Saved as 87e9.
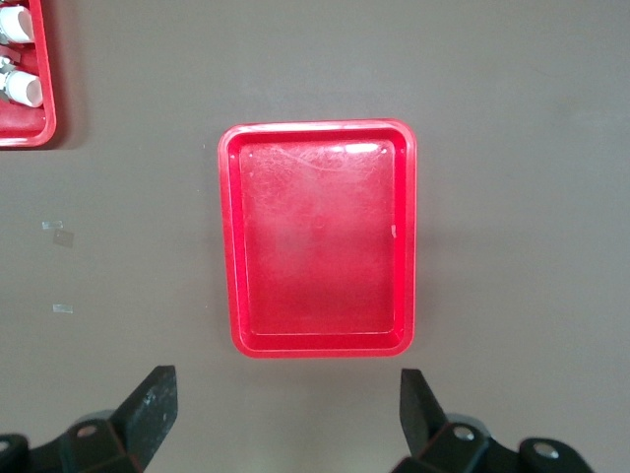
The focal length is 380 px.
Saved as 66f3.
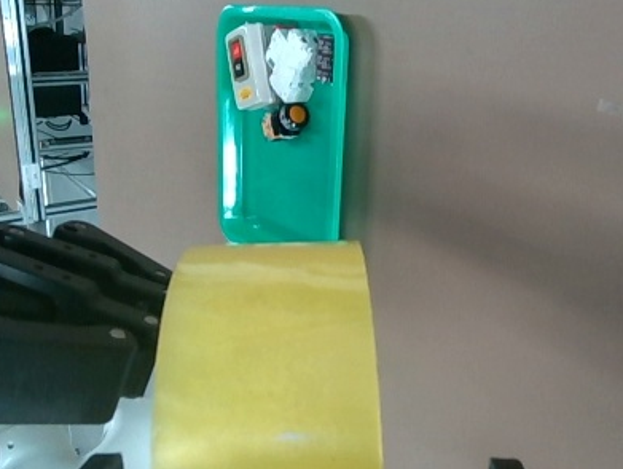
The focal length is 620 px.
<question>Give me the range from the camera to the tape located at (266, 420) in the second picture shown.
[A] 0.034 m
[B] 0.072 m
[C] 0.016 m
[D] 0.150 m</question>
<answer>D</answer>
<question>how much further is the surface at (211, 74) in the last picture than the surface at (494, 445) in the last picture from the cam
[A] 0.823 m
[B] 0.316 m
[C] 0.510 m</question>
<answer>B</answer>
